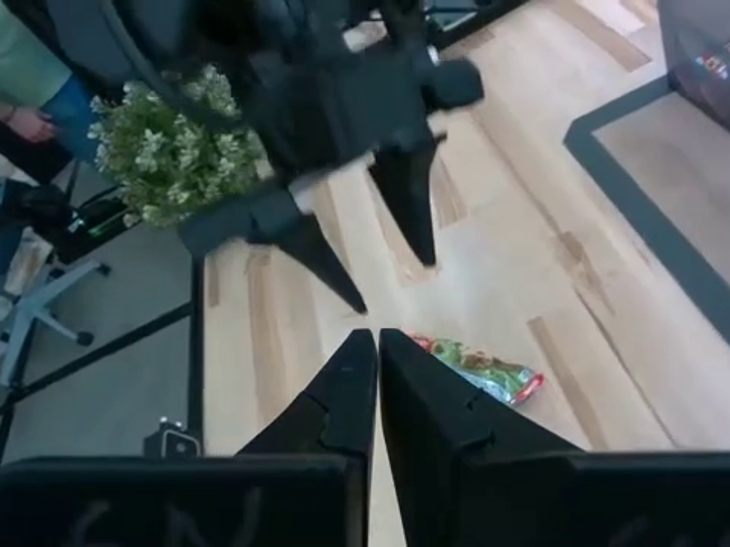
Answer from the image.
1. What's the distance from my viewpoint to the spot at (x=6, y=486)?
[1] 0.06 metres
[2] 0.03 metres
[2] 0.03 metres
2. Does the spot at (x=621, y=84) lie beyond 0.8 metres of the camera?
[1] No
[2] Yes
[1] No
3. Could you tell me how far apart the spot at (x=6, y=486) and the spot at (x=12, y=300) really are?
[1] 1.37 metres
[2] 0.72 metres
[3] 2.63 metres
[4] 0.37 metres
[3] 2.63 metres
4. depth of the spot at (x=288, y=52)
[1] 0.09 metres
[2] 0.23 metres
[3] 0.15 metres
[2] 0.23 metres
